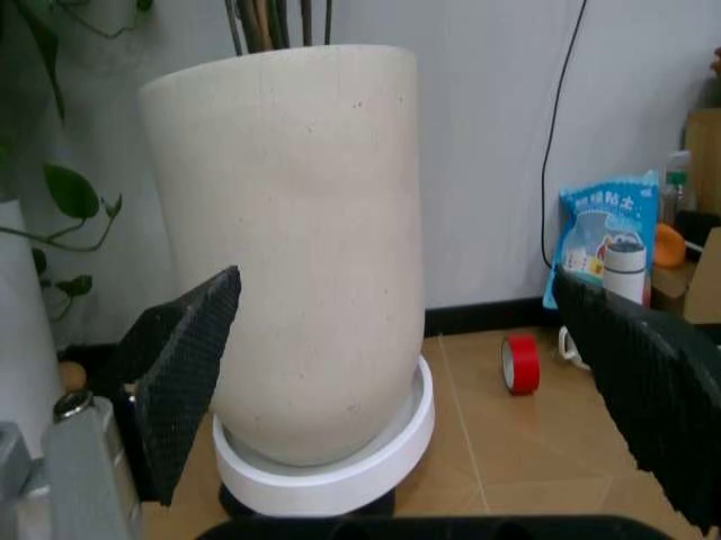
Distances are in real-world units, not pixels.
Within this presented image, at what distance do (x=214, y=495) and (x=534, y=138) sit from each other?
2.995 ft

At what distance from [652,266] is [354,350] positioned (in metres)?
0.69

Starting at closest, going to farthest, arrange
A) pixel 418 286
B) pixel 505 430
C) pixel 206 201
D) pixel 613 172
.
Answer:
pixel 206 201, pixel 418 286, pixel 505 430, pixel 613 172

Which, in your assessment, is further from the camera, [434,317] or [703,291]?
[434,317]

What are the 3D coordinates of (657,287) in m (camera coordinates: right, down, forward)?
(0.591, 0.022, 0.706)

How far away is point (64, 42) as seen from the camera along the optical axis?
89.4cm

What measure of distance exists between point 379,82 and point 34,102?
100.0 centimetres

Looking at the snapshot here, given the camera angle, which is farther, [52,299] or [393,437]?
[52,299]

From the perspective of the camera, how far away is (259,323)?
43.8cm

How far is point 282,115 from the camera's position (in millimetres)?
389

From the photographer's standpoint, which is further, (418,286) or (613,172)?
(613,172)

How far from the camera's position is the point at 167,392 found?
7.9 centimetres

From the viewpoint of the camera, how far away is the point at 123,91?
3.046 ft

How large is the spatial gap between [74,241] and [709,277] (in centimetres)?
147.4

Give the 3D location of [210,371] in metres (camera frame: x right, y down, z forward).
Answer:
(-0.040, 0.020, 0.099)

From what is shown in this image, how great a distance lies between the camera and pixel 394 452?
1.711ft

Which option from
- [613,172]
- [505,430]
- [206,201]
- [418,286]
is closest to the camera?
[206,201]

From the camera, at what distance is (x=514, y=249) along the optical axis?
95.0 centimetres

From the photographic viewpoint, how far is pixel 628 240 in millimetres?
691

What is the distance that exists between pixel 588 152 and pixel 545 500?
65.4cm

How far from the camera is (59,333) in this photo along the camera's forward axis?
106.6cm

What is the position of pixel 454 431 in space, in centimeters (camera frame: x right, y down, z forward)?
(18.6, 22.6, 68.9)

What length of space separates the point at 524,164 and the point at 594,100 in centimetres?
19.1
